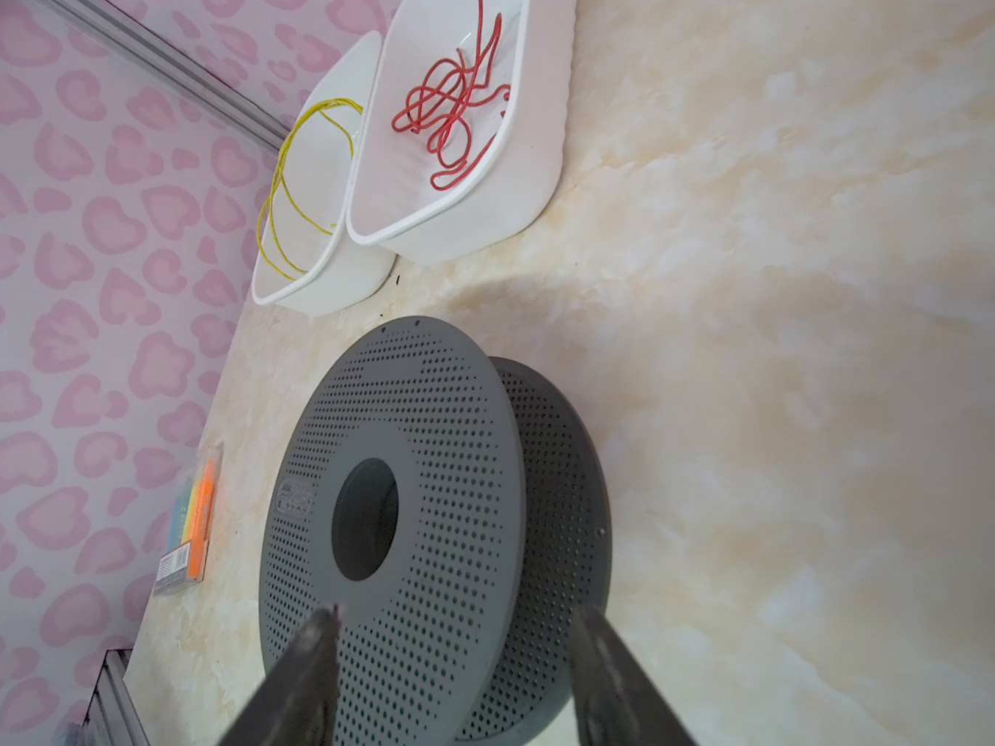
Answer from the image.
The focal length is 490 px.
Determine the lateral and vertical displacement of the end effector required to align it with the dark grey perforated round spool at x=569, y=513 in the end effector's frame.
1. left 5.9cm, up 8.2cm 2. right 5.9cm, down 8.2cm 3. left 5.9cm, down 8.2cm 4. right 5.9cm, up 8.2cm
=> 2. right 5.9cm, down 8.2cm
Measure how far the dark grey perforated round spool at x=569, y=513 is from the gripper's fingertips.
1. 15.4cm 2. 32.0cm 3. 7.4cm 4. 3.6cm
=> 1. 15.4cm
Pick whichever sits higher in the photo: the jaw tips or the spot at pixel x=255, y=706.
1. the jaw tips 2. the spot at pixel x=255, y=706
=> 1. the jaw tips
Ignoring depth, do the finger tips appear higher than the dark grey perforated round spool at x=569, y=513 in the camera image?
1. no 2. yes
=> 1. no
